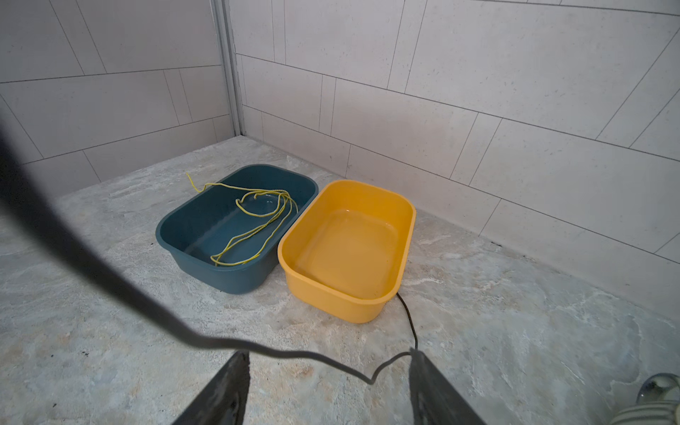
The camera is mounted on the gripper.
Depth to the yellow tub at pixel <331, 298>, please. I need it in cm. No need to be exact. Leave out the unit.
28
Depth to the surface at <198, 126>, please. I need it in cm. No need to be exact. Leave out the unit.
69
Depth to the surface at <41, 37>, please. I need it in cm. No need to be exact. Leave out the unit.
42
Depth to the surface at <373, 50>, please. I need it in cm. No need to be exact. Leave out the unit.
46
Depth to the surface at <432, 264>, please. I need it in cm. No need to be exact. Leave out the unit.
41
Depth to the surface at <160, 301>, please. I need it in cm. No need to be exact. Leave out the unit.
32
